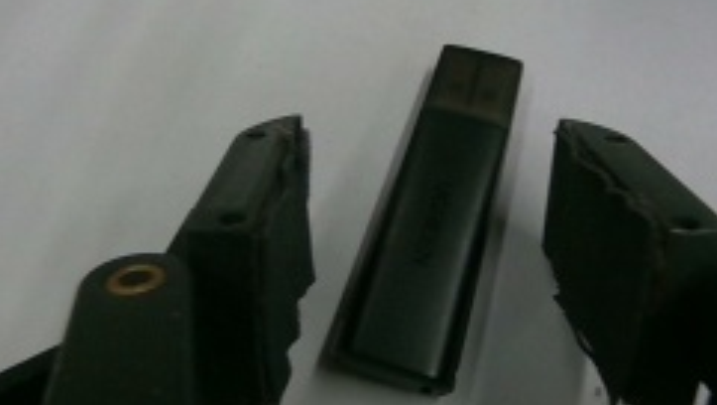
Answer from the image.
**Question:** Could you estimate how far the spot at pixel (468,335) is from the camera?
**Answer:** around 4.1 inches

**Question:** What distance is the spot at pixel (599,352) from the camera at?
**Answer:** around 3.2 inches

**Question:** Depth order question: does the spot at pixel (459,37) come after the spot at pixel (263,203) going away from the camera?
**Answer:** yep

